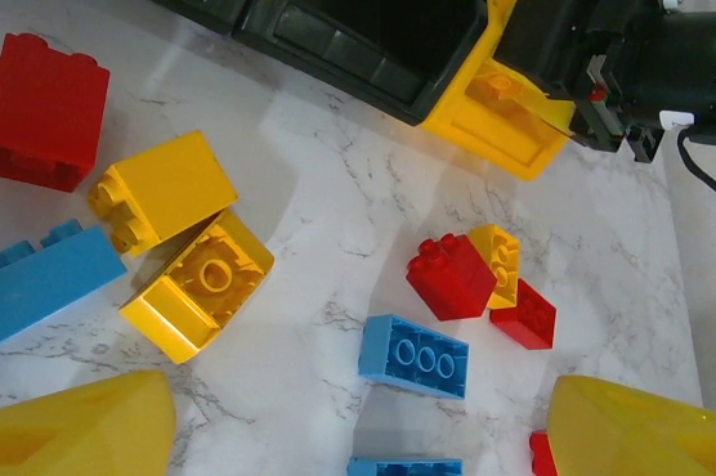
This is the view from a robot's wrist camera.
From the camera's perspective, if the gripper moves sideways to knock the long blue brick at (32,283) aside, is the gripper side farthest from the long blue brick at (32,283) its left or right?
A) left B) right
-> B
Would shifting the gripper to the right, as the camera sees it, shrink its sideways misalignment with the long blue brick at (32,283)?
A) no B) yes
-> A
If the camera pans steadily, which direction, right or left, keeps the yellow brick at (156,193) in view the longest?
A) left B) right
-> A
